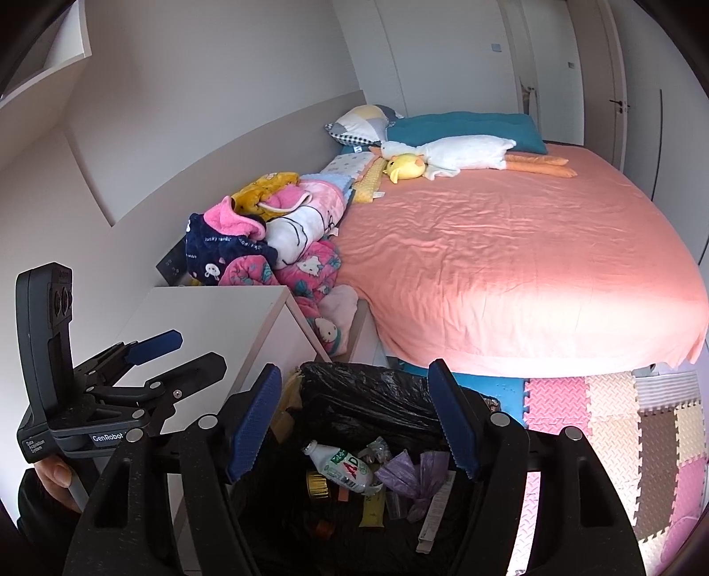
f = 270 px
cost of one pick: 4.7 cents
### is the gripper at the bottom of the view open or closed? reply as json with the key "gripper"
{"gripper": "open"}

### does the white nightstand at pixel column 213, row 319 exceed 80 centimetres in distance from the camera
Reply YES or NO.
NO.

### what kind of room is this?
a bedroom

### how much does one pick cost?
one pick costs 4.7 cents.

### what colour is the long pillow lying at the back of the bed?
teal

